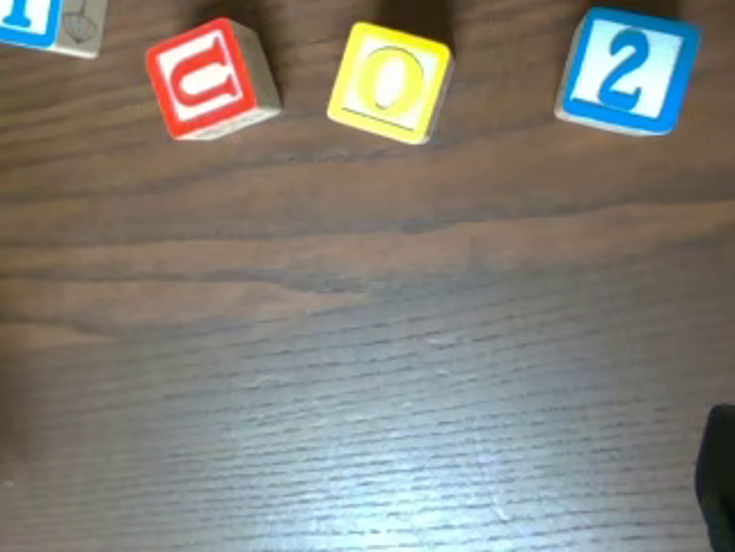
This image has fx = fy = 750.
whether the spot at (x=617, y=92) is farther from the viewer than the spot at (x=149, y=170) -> no
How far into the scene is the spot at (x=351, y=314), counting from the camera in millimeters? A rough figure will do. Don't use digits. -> two hundred sixty millimetres
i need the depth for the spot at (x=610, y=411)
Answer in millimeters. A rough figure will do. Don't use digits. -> two hundred fifty-two millimetres
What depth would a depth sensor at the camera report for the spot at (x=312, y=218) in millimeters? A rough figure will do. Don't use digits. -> two hundred fifty-six millimetres
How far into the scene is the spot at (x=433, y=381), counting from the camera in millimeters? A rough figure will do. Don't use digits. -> two hundred fifty-nine millimetres
